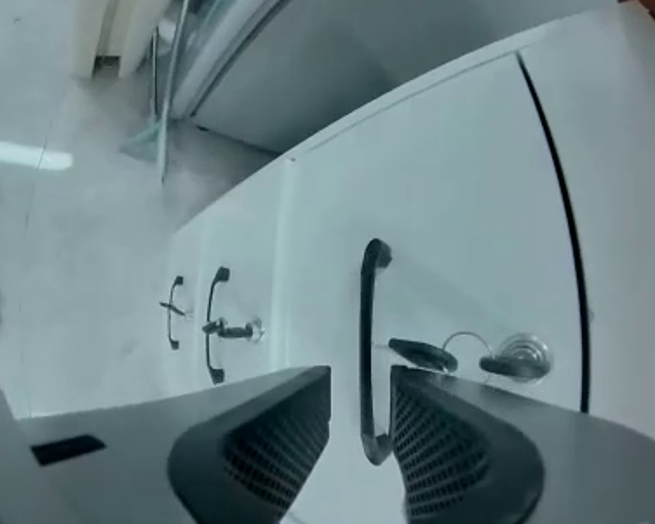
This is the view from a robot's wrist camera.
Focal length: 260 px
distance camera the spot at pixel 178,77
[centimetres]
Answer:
46.1 cm.
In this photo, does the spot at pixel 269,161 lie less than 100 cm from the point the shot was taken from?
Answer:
Yep.
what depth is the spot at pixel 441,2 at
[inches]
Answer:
10.0 in.
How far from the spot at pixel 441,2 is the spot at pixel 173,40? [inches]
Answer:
24.1 in.
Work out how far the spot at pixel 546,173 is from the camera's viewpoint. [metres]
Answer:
0.084 m.
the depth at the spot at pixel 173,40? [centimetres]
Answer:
47.7 cm.
